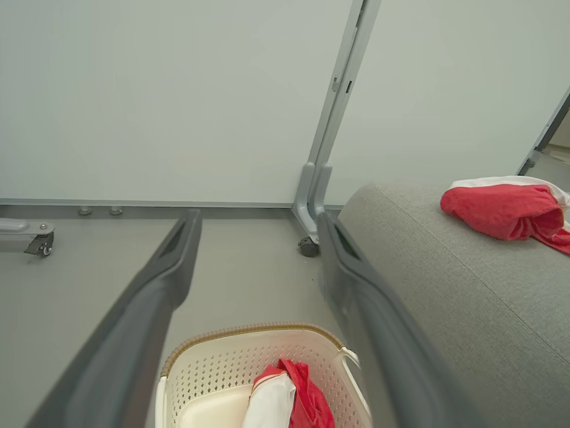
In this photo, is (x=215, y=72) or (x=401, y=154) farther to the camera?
(x=401, y=154)

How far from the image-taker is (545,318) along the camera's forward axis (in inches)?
15.21

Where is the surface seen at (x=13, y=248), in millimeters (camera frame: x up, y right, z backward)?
(-89, -673, -635)

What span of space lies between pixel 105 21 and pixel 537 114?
4.865ft

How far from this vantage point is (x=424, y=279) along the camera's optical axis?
1.611 feet

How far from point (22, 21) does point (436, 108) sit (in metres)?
1.138

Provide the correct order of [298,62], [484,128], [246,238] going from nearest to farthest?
[298,62], [246,238], [484,128]

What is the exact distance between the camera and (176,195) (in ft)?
2.761

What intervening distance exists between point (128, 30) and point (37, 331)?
0.658 metres

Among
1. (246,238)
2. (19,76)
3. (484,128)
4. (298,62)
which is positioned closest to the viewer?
(19,76)

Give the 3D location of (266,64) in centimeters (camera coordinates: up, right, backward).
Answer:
(38.4, -4.8, -73.3)

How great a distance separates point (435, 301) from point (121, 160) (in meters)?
0.763

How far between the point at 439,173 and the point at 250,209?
0.736 m

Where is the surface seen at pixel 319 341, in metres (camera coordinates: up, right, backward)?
(-0.217, 0.058, -0.510)

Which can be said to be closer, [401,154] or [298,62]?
[298,62]

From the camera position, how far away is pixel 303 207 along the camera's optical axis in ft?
3.246

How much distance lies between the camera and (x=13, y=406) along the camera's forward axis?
406mm

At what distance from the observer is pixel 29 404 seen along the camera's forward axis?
0.416 meters

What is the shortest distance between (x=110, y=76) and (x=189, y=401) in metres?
0.692

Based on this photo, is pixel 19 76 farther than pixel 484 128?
No

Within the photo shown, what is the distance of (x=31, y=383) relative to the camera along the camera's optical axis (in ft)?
1.439

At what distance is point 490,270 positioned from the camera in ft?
1.472

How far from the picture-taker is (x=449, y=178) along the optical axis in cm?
120.4
